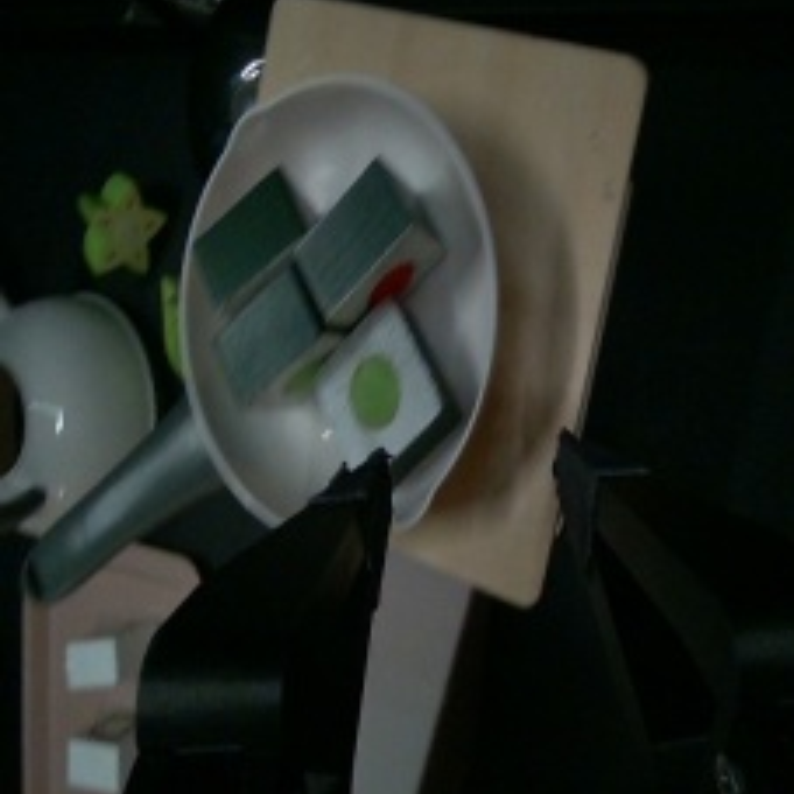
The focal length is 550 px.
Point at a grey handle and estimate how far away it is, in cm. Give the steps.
Position in the image: (173, 470)
Endpoints: (42, 597), (200, 444)
Size in the image = sqrt((200 - 42)^2 + (597 - 444)^2) = 220 px
Real size: about 7.9 cm
Depth = focal length * real size / size in the image = 550 * 7.9 / 220 = 19.8 cm
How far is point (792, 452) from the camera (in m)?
0.27
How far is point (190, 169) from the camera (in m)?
0.37
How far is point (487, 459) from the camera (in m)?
0.20
